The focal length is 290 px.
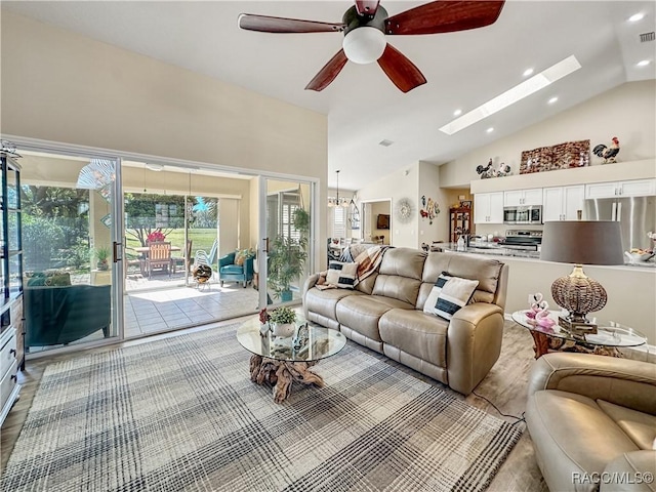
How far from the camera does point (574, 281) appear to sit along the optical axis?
7.41ft

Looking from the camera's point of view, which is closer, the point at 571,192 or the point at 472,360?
the point at 472,360

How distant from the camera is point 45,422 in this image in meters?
2.01

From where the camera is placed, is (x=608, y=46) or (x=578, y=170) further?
(x=578, y=170)

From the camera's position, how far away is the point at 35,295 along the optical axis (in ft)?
9.88

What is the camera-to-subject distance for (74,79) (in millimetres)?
2961

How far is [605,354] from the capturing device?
2301mm

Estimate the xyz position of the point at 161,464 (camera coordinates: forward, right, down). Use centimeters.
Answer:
(167, -94, 124)

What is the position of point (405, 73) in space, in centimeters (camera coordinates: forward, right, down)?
(245, 65, -144)

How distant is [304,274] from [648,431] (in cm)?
424

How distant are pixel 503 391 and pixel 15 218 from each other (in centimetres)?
467

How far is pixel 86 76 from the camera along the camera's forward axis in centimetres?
301

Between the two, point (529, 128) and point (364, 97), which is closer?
point (364, 97)

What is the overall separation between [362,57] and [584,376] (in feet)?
7.57

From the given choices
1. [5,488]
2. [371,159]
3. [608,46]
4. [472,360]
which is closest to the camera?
[5,488]

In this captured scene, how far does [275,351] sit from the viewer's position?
2309 millimetres

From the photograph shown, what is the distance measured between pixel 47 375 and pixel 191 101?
322 centimetres

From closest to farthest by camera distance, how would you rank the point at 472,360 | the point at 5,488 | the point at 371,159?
1. the point at 5,488
2. the point at 472,360
3. the point at 371,159

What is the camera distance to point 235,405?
87.4 inches

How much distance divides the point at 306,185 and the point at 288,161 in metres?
0.55

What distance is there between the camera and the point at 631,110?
5395 mm

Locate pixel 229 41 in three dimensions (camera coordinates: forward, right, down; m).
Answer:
(3.13, -1.06, -2.18)

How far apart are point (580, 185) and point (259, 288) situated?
250 inches
